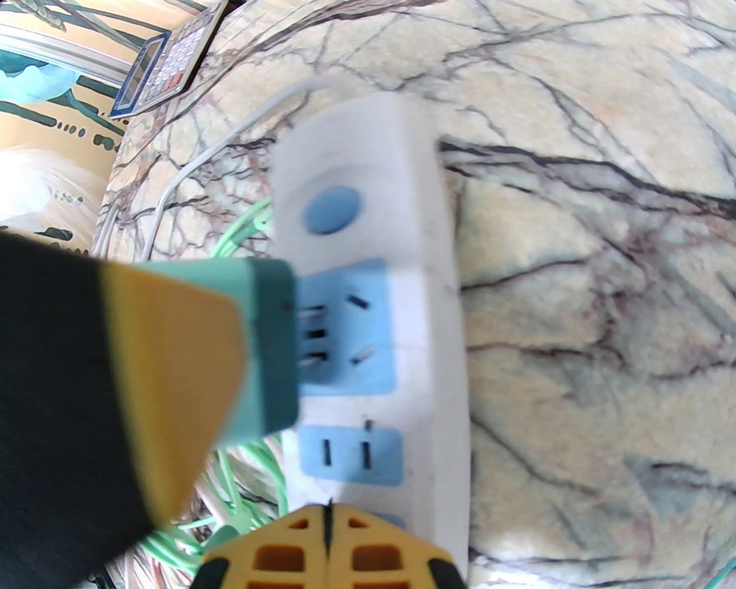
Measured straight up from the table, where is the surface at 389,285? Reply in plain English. Relative to the table, the height of the surface at 389,285 is 3.4 centimetres.
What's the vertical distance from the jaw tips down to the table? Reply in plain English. The tool tip's height over the table is 3.9 centimetres.
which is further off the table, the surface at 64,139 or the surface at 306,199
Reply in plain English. The one that's higher is the surface at 64,139.
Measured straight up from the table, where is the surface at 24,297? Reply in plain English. Measured up from the table, the surface at 24,297 is at 11.3 centimetres.
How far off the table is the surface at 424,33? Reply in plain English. Measured up from the table, the surface at 424,33 is at 0.0 centimetres.
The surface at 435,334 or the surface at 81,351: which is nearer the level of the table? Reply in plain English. The one that's lower is the surface at 435,334.
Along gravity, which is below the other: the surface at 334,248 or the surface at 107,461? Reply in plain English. Of the surface at 334,248 and the surface at 107,461, the surface at 334,248 is lower.
